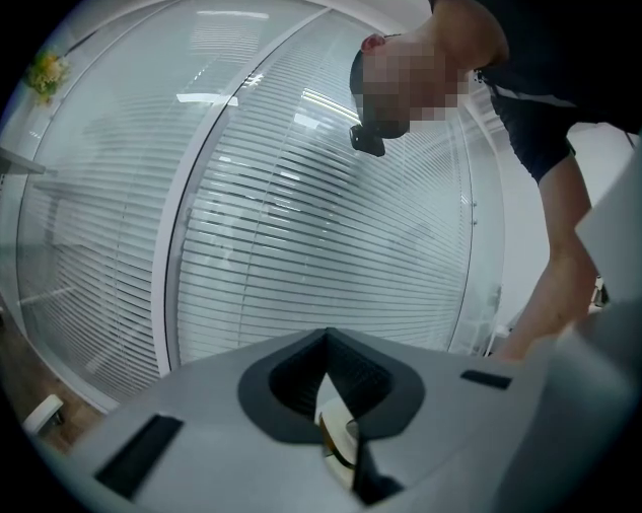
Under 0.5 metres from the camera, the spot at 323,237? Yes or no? Yes.
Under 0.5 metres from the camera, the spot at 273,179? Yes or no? Yes.
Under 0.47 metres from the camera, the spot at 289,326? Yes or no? Yes.
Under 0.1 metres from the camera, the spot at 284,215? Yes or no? No.
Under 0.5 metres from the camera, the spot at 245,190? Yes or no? Yes.
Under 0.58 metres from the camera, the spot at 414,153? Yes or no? Yes.
